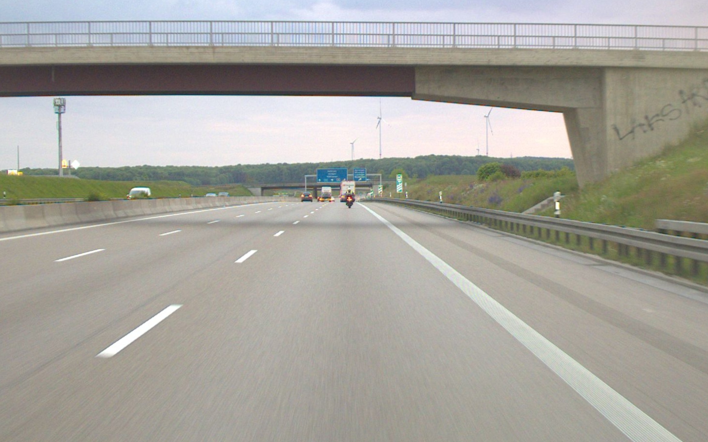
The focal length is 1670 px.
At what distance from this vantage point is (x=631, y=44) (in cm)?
6630

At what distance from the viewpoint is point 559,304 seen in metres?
21.6

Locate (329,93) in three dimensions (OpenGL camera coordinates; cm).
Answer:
(-106, 541, -7146)

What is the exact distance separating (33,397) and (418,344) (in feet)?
16.3

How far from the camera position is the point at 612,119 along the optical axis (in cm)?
6757

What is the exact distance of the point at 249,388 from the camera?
12.5 m

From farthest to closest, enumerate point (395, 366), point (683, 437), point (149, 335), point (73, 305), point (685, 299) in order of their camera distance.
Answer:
point (685, 299) > point (73, 305) > point (149, 335) > point (395, 366) > point (683, 437)

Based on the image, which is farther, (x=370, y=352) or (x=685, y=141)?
(x=685, y=141)

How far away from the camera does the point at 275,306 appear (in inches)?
819

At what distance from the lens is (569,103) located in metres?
67.6

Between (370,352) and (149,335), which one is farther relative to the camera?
(149,335)

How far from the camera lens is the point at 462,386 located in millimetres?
12698

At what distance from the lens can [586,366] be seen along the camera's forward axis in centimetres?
1421

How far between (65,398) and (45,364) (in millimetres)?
2222

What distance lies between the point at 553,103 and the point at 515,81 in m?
1.91

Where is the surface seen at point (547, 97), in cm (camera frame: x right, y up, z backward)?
(783, 497, -6758)

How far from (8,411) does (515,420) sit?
333cm

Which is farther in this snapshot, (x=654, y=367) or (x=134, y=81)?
(x=134, y=81)

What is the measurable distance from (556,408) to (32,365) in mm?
4710

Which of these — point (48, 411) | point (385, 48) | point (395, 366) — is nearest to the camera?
point (48, 411)

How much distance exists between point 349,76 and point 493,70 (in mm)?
5795

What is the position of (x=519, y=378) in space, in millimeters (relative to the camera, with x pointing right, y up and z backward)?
(1314, -1242, -13261)

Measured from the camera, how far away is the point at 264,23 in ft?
218
